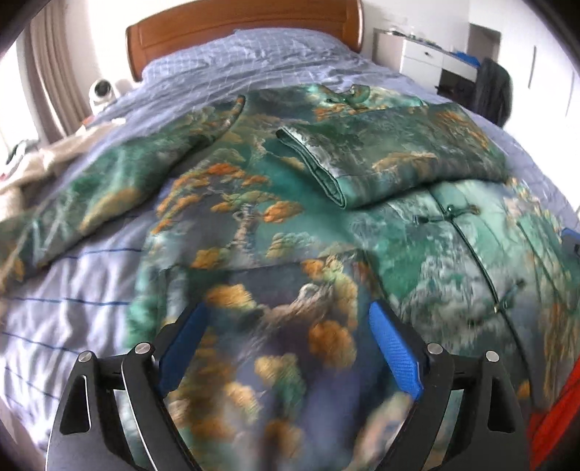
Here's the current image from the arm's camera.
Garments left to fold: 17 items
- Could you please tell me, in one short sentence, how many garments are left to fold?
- There are 17 items left to fold.
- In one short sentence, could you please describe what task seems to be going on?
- A large green patterned garment seems to be being folded on a bed.
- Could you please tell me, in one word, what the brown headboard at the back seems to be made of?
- Wood
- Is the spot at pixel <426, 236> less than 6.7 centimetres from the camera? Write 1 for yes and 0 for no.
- 0
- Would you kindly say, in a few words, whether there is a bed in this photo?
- Yes, there is a bed.
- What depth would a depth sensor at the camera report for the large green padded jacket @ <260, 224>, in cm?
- 16.0 centimetres
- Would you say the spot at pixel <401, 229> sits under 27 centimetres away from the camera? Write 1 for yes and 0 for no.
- 1
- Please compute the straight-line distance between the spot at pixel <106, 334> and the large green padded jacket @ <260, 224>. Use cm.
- 15.3 centimetres
